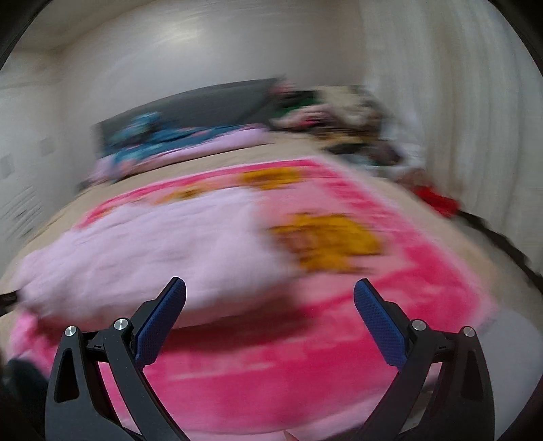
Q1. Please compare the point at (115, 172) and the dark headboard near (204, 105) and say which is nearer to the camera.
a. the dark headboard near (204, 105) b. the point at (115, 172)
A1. b. the point at (115, 172)

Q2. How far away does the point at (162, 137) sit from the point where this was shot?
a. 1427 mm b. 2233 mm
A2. a. 1427 mm

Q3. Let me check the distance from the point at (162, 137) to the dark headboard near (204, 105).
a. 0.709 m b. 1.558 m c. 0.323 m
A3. a. 0.709 m

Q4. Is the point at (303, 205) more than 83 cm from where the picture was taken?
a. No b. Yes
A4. a. No

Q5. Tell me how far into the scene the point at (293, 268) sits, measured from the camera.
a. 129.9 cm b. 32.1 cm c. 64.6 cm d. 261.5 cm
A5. b. 32.1 cm

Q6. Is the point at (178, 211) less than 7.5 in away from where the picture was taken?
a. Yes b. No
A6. b. No

